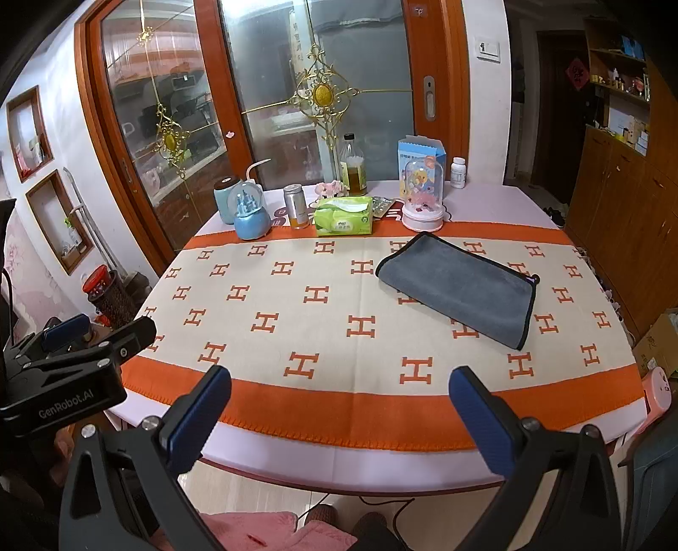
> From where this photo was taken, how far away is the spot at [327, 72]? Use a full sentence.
Seen from the camera, the spot at [327, 72] lies at a depth of 61.9 cm.
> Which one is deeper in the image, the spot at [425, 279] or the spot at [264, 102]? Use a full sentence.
Between the spot at [264, 102] and the spot at [425, 279], the more distant from the lens is the spot at [264, 102].
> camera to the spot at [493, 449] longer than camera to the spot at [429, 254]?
no
